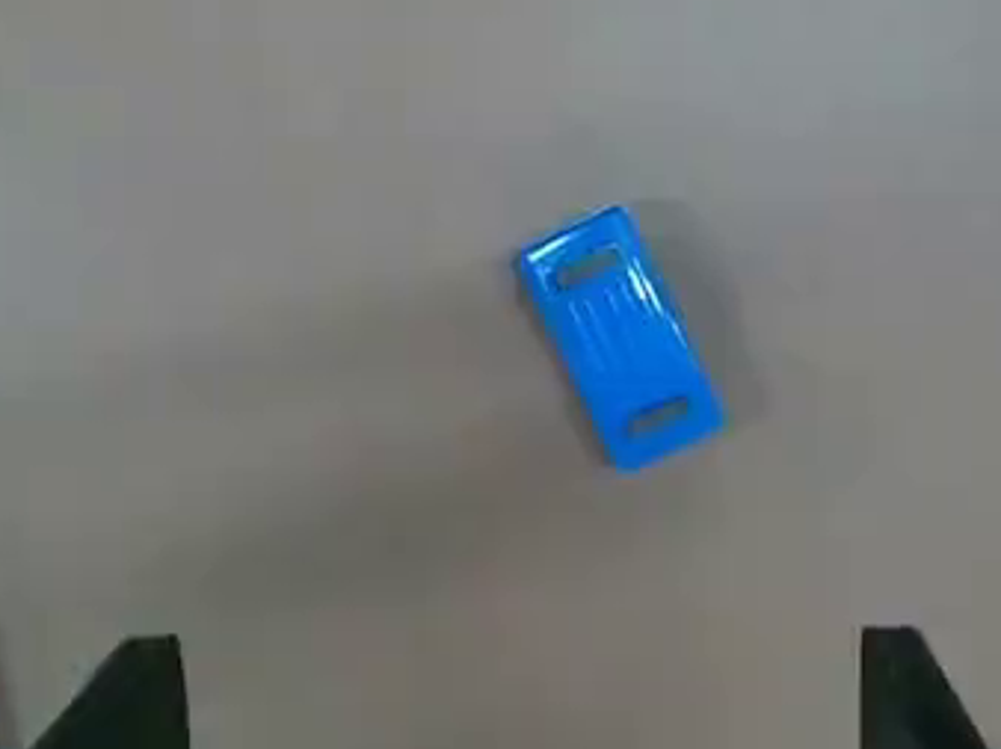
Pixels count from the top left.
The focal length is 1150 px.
Give the true size of the item @ column 620, row 341 along its longest axis. Answer in cm. Round it. Write numbers in words. Answer: eleven centimetres
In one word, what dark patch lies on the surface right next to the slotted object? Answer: Shadow
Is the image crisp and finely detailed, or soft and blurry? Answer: The image is soft and somewhat blurry.
In this picture, how far from the camera is the item @ column 620, row 341 in cm? Round it. Write numbers in words. Answer: forty-nine centimetres
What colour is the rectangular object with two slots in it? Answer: The rectangular object is bright blue.
check: width of the item @ column 620, row 341 < 13 centimetres? Yes or no? Answer: yes
